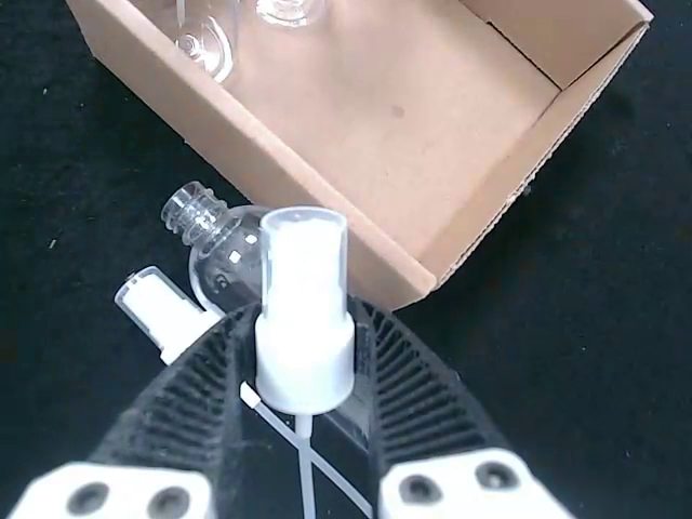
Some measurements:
Operator: I need to know which of the uncapped bottle located at (211,243) and the surface at (361,337) is farther from the camera. Return JSON.
Robot: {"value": "uncapped bottle located at (211,243)"}
Operator: Which one is more in the foreground, the surface at (187,406) or the surface at (670,261)? Return JSON.
Robot: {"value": "surface at (187,406)"}
Operator: In this picture, how far from the camera is the surface at (102,491) in inches? Return JSON.
Robot: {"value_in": 2.9}
